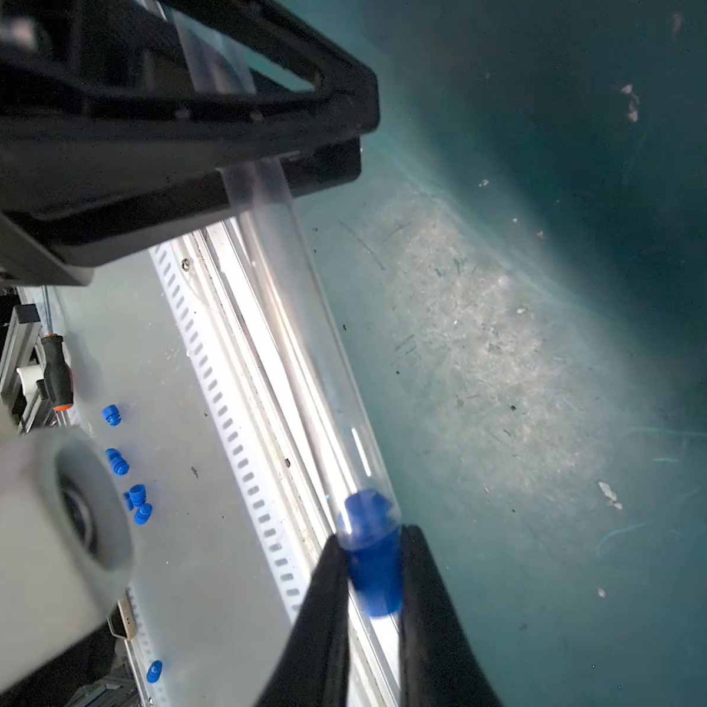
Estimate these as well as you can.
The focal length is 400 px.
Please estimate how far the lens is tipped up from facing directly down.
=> around 41 degrees
